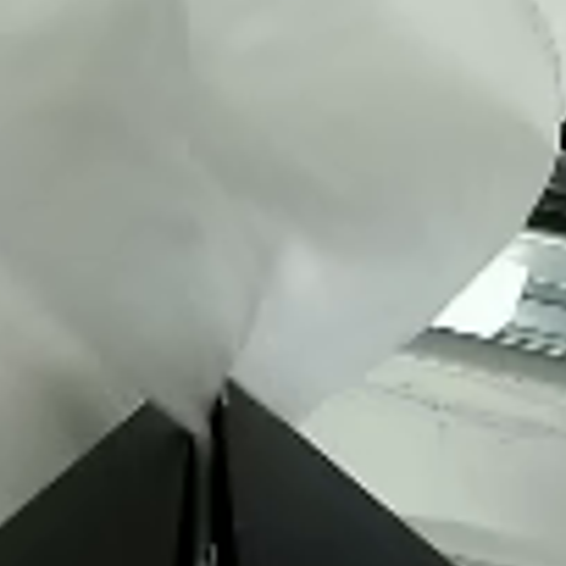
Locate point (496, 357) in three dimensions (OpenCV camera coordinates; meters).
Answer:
(0.063, 0.022, 0.382)

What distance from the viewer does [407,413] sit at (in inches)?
15.51

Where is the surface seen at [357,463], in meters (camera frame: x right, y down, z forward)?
(0.023, 0.057, 0.404)

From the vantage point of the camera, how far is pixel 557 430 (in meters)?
0.393

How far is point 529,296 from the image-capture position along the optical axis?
1.214 feet

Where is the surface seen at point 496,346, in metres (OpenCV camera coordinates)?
(0.063, 0.019, 0.380)

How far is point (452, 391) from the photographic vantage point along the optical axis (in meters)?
0.389

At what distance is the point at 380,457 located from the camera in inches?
15.86

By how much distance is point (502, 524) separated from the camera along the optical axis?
16.24 inches

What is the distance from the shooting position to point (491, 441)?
397mm

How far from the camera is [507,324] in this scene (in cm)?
37.6

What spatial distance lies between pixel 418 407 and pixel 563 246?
68mm

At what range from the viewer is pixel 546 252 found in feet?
1.187
